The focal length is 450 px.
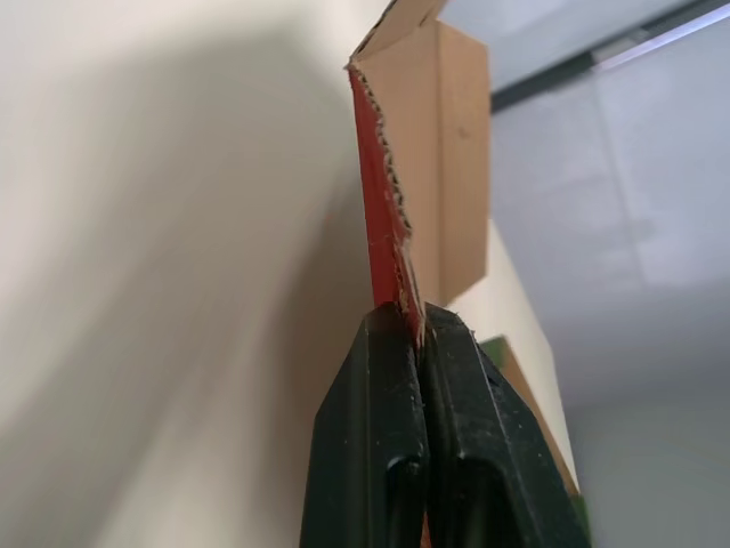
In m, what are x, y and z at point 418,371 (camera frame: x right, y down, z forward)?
(0.008, 0.015, 0.072)

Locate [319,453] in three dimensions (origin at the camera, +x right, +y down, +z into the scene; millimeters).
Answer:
(-6, 24, 60)

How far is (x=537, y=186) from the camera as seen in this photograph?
83.4 centimetres

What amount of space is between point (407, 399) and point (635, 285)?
992 millimetres

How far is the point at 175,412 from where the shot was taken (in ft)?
0.42

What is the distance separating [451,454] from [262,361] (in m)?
0.12

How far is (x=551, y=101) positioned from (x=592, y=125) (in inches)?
3.35

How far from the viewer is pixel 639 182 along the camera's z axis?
809 mm

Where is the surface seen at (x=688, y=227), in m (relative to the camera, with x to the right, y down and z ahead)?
(0.598, -0.089, 0.832)

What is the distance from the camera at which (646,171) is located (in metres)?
0.80

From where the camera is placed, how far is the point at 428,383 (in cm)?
6.8

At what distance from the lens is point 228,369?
15.1 centimetres

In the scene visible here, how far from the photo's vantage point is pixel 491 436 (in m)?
0.06

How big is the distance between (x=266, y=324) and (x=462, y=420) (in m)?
0.13

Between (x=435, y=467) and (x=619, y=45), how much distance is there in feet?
2.68

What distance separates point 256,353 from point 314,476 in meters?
0.11

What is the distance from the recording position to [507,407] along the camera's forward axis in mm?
65

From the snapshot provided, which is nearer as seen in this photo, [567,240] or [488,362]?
[488,362]

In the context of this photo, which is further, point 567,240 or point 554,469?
point 567,240

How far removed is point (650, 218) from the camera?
2.742 feet
